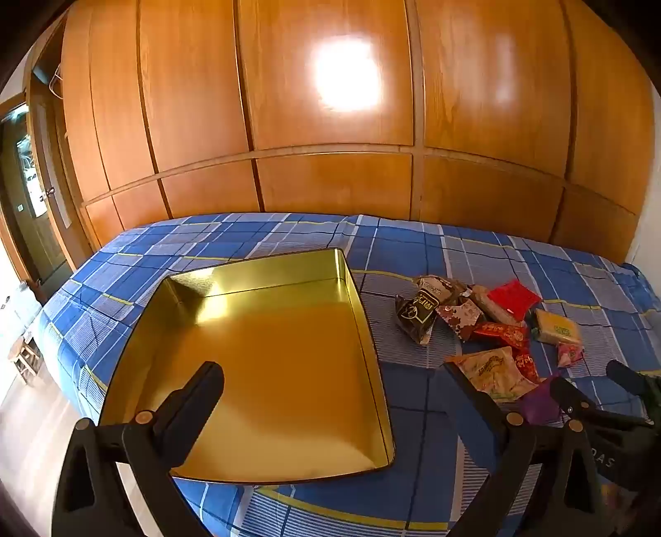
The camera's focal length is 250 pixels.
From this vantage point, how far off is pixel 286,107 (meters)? Depth: 0.450 m.
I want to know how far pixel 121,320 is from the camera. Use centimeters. That's 33.3 cm.
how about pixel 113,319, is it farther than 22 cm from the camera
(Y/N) Y
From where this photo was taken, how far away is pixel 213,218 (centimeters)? Its depth is about 62.3 cm.
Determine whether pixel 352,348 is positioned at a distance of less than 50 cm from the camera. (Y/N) Y
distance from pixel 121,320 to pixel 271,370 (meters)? My estimate is 0.313 m.
